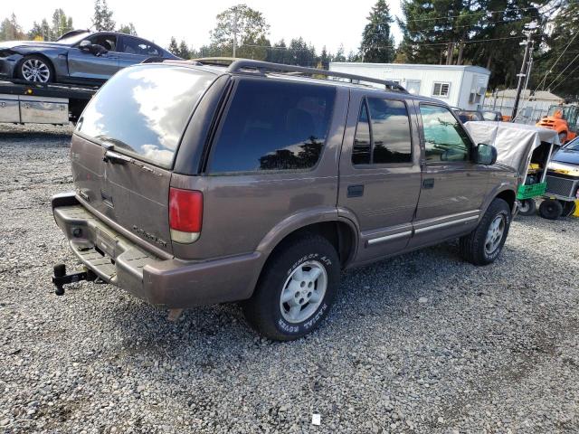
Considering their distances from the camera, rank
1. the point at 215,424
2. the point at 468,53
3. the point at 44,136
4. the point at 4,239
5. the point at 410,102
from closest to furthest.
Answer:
the point at 215,424
the point at 410,102
the point at 4,239
the point at 44,136
the point at 468,53

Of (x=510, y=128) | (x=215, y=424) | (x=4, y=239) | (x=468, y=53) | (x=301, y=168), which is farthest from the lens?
(x=468, y=53)

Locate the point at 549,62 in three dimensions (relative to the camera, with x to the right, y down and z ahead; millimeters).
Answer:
(25768, -15282, 42719)

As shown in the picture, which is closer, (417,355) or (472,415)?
(472,415)

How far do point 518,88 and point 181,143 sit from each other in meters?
28.9

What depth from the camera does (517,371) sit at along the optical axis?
3.20 metres

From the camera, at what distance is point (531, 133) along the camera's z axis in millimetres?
7383

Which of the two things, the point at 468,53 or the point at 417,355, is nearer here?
the point at 417,355

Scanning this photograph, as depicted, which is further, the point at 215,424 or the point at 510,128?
the point at 510,128

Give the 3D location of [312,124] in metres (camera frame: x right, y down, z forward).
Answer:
(0.16, -0.65, 3.03)

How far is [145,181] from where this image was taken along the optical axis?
2.66m

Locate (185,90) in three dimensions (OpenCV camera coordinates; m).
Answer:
(-0.66, -0.80, 2.74)

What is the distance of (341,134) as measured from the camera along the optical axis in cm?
317

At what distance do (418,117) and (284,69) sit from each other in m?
1.41

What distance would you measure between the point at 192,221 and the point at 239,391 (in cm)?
112

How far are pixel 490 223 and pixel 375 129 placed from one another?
2456 mm

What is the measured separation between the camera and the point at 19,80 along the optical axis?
10.1m

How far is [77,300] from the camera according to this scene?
11.6 feet

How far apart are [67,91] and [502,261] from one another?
33.4ft

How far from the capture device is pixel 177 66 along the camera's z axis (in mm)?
3061

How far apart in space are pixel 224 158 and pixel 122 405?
1551 millimetres

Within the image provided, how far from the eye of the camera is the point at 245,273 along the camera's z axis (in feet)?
9.01

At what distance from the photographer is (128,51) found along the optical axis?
11.8 m
